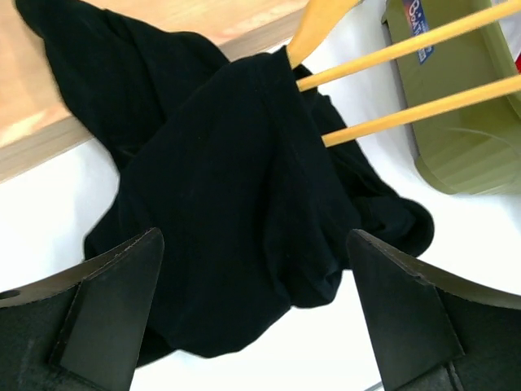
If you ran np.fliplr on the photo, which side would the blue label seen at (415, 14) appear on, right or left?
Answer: left
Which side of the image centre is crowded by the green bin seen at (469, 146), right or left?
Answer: right
